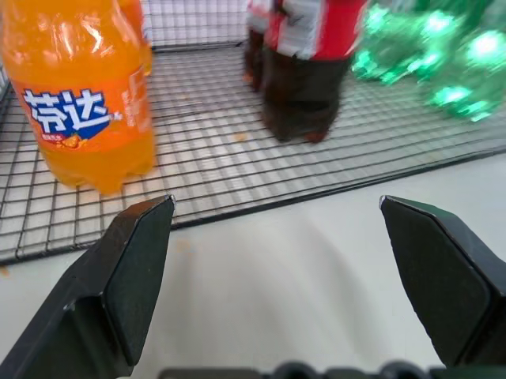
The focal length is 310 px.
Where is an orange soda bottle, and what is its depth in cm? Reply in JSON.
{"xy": [71, 53], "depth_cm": 14.0}
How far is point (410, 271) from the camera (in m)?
0.09
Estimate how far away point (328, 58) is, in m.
0.19
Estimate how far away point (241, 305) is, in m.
0.15
